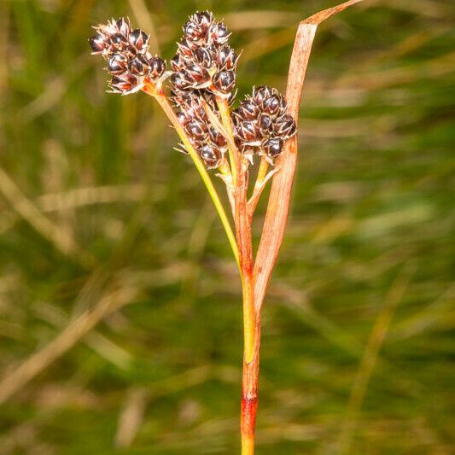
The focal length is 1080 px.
The fruiting stalk @ (197,163) and the flower cluster @ (196,86) sit about 0.01 meters from each other.
From the lens, the luzula multiflora plant @ (225,143) is about 0.12 meters away.
Looking through the camera, the fruiting stalk @ (197,163) is about 0.12 meters away.
